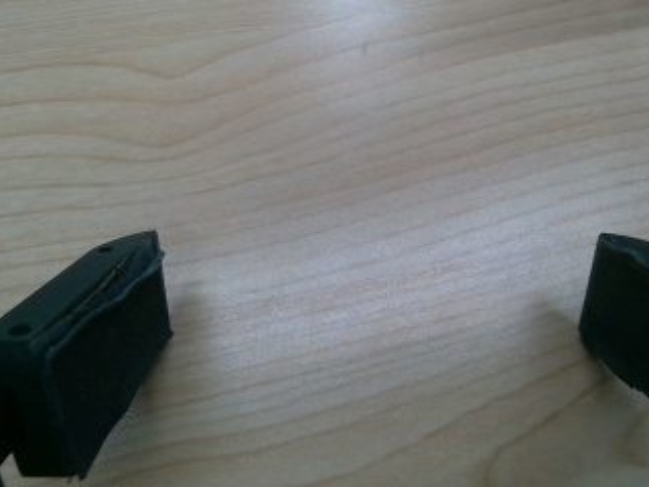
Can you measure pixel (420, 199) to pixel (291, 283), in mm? ~38 millimetres.
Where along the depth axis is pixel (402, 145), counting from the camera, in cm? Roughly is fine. ~12 centimetres.
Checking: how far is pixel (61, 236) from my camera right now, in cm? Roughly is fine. ~11 centimetres.
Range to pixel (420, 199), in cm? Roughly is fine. ~11 centimetres.
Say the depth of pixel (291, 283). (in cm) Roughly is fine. ~10 centimetres.
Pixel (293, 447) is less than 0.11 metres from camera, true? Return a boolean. True
